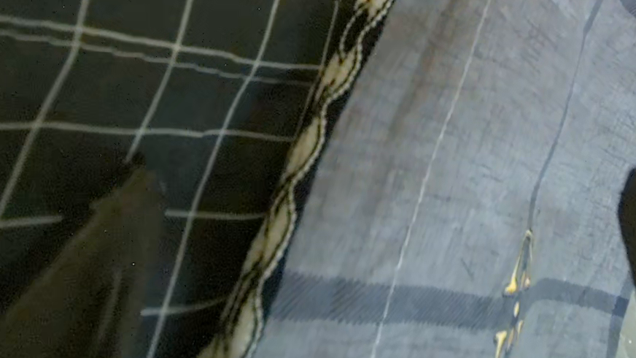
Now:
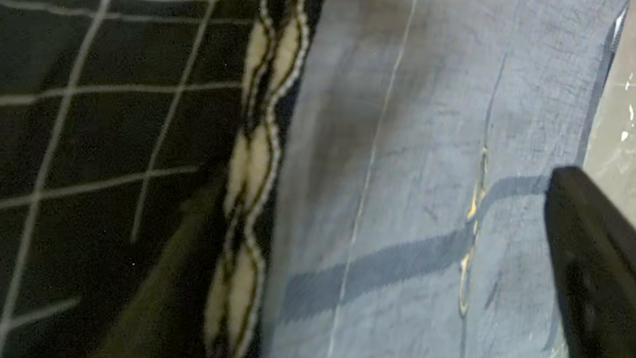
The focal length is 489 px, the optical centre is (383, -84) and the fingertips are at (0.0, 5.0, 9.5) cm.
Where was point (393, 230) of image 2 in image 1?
[432, 272]
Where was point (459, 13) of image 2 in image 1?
[507, 86]
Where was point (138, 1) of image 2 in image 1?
[274, 68]
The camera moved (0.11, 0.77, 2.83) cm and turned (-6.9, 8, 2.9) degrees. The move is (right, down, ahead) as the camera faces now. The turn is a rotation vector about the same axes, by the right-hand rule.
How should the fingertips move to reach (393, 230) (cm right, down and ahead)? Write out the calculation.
Same point in image 1: (432, 272)
Lens distortion: small, but non-square pixels can throw off triangulation
Depth ≈ 11.8 cm
Right of the camera ≈ 0.2 cm
Down from the camera ≈ 7.1 cm
Offset = (right, down, depth) - fingertips = (0.2, 7.1, 11.8) - (0.0, 5.0, 9.5) = (0.2, 2.1, 2.3) cm
Between the fingers? no
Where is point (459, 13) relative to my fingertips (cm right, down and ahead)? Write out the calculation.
Same point in image 1: (507, 86)
Lens distortion: small, but non-square pixels can throw off triangulation
Depth ≈ 13.2 cm
Right of the camera = (x - centre x) × depth / focal length = (459 - 383) × 13.2 / 489 = 2.1 cm
Down from the camera = (y - centre y) × depth / focal length = (13 - (-84)) × 13.2 / 489 = 2.6 cm
Offset = (right, down, depth) - fingertips = (2.1, 2.6, 13.2) - (0.0, 5.0, 9.5) = (2.1, -2.4, 3.7) cm
Between the fingers? no
